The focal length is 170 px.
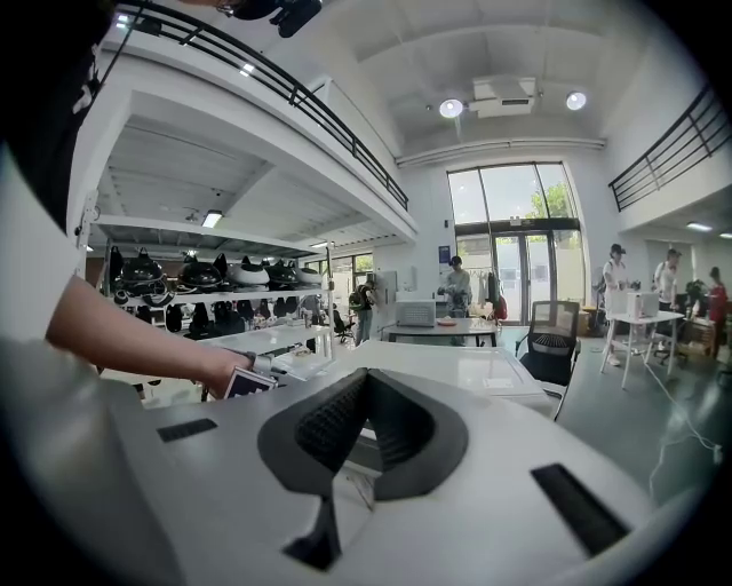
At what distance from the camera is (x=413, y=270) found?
4.669 m

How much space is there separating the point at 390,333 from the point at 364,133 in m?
4.213

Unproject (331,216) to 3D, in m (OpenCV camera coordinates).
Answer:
(-0.846, -1.516, 3.580)

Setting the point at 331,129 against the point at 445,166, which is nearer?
the point at 331,129

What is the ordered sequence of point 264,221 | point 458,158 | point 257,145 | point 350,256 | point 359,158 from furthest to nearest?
point 350,256
point 458,158
point 264,221
point 359,158
point 257,145

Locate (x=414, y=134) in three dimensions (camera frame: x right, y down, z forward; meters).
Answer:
(1.356, -4.615, 4.173)

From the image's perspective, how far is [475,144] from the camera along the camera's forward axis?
335.8 cm

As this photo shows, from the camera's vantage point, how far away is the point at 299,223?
12.302ft

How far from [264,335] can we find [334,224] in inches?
114.84

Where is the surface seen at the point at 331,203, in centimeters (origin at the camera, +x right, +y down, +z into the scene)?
(-71.0, -152.3, 295.2)

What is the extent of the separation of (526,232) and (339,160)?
470.3 centimetres

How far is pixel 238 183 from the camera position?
6.246 ft

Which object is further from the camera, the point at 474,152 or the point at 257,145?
the point at 474,152

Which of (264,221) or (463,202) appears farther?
(463,202)

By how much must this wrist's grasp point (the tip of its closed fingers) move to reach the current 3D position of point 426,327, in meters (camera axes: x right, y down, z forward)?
(0.598, 0.385, 1.640)

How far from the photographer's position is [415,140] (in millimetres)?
4291

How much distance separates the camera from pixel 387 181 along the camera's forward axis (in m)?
3.656

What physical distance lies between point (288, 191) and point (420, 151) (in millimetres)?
4171

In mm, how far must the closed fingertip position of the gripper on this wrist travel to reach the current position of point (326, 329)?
1851

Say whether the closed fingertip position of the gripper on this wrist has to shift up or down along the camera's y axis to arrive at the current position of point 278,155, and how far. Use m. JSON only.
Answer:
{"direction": "up", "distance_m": 1.268}

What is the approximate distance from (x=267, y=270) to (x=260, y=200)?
6.115ft

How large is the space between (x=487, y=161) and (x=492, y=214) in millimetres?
1600

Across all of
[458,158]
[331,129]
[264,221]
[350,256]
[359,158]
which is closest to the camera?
[331,129]

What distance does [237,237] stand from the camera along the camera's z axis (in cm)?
105.4

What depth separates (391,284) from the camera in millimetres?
4749

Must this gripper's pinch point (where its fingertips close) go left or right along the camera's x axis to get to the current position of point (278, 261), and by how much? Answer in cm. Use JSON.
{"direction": "left", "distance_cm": 112.2}

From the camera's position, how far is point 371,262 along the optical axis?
5.650m
